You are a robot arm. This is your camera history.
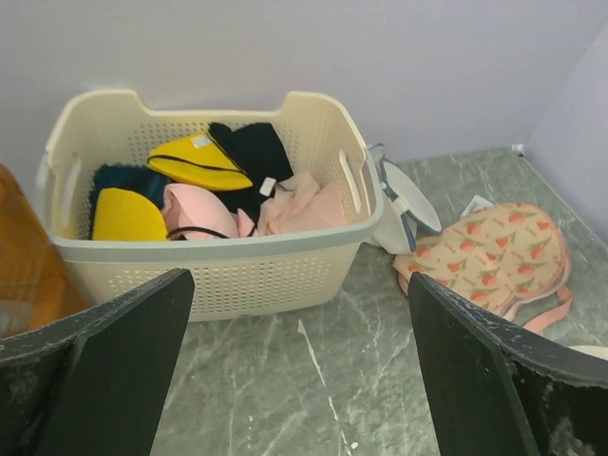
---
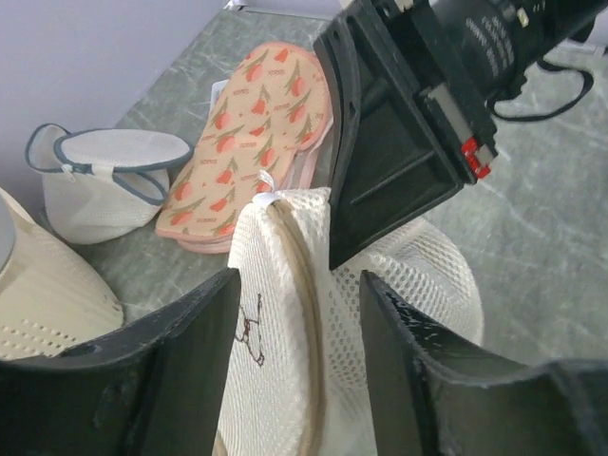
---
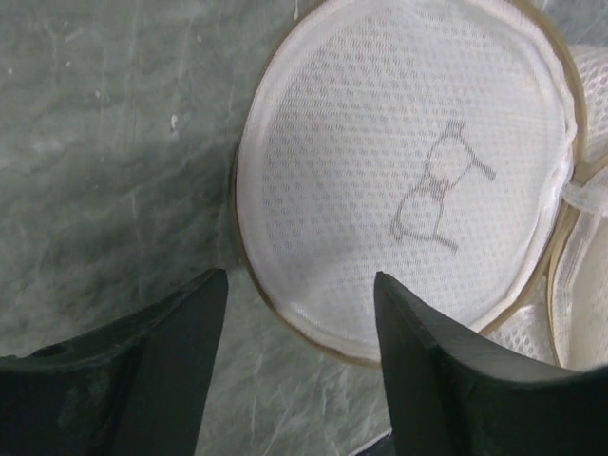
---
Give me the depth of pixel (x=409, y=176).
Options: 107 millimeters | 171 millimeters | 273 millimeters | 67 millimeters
171 millimeters
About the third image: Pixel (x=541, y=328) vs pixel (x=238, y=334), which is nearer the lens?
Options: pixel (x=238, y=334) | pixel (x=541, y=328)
pixel (x=238, y=334)
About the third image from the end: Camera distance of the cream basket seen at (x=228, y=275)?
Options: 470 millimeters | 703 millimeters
470 millimeters
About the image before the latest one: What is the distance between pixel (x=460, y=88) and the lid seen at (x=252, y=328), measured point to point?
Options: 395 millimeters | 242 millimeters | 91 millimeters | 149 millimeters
149 millimeters
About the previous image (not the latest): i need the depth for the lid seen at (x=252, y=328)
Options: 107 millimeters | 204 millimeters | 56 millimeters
204 millimeters
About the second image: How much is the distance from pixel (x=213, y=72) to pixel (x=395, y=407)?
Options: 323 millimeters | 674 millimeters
674 millimeters
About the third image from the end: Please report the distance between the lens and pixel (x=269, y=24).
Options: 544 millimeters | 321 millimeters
544 millimeters
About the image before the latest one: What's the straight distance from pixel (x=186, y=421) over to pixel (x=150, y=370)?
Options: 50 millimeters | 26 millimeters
26 millimeters
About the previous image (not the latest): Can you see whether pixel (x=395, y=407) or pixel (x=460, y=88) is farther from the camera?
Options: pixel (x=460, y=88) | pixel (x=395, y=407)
pixel (x=460, y=88)
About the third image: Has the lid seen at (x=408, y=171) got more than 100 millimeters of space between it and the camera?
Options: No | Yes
Yes
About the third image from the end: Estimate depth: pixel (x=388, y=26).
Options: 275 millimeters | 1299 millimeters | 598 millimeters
598 millimeters
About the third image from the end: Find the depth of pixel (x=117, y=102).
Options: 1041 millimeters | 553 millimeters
553 millimeters
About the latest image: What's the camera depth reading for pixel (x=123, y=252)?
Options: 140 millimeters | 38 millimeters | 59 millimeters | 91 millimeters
140 millimeters
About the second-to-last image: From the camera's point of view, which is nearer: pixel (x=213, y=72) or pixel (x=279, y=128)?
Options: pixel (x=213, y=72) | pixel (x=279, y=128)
pixel (x=279, y=128)
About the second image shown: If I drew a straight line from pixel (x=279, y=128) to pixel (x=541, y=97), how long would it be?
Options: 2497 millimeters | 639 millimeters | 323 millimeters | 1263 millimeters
323 millimeters
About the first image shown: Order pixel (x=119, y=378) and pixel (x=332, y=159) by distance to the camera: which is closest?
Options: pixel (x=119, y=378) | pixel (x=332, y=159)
pixel (x=119, y=378)
